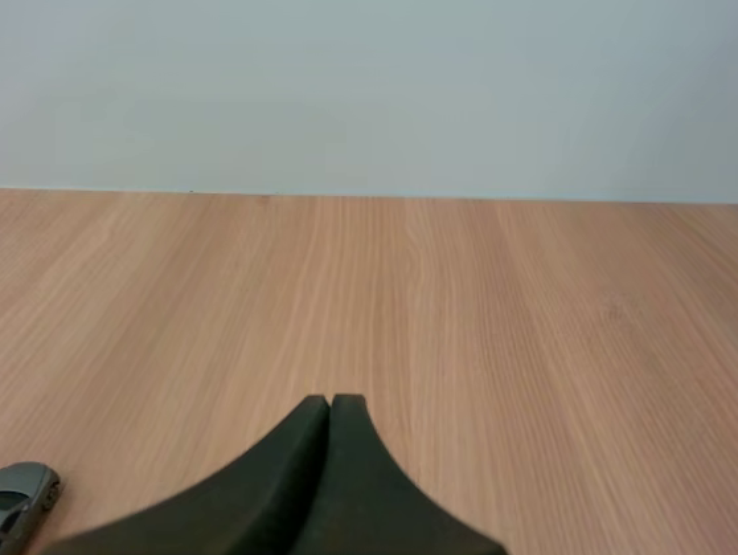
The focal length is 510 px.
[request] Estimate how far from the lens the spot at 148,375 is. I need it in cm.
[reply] 30.1 cm
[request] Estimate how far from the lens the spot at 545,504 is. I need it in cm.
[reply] 23.4 cm
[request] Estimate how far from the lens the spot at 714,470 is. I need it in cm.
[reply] 24.6 cm
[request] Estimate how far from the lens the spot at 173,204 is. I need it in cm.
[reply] 47.6 cm
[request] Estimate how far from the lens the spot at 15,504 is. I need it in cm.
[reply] 21.9 cm
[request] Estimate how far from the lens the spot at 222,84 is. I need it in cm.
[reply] 43.5 cm
